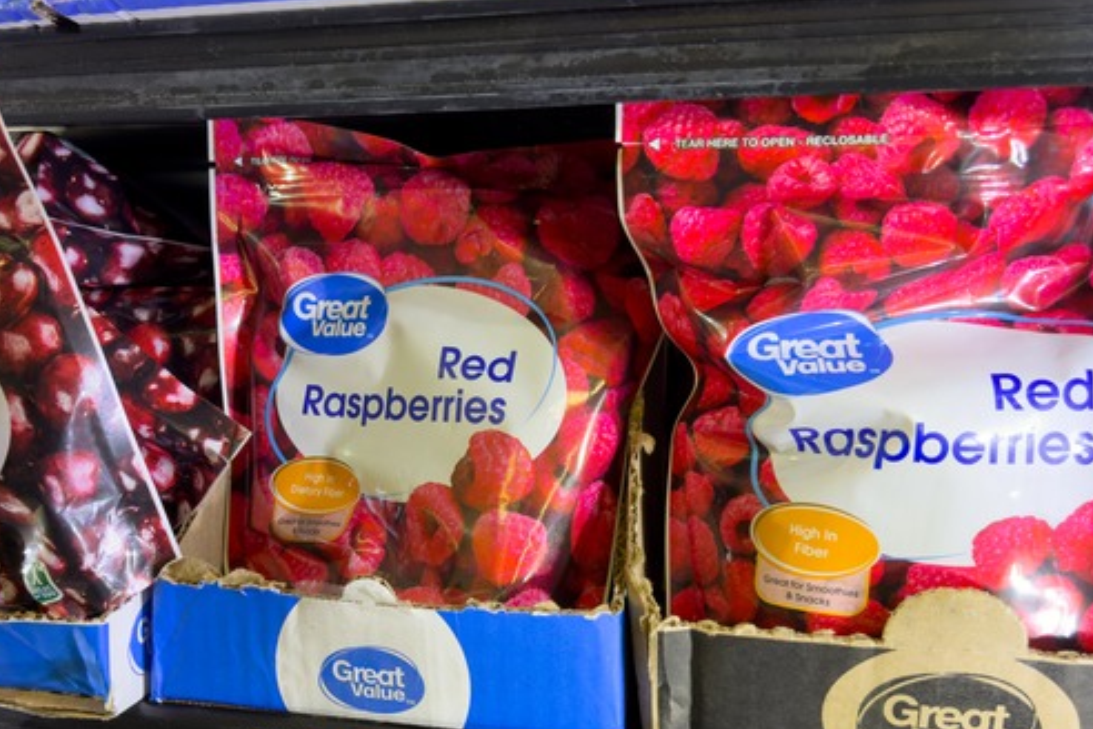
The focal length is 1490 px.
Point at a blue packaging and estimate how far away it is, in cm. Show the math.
Location: (394, 661)
Endpoints: (154, 638), (625, 687)
Apparent size = sqrt((625 - 154)**2 + (687 - 638)**2) = 474 px
Actual size ~ 19.6 cm
Depth = focal length * actual size / apparent size = 1490 * 19.6 / 474 = 61.6 cm
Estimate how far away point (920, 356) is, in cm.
59.7
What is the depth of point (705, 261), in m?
0.627
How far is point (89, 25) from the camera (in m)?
0.618
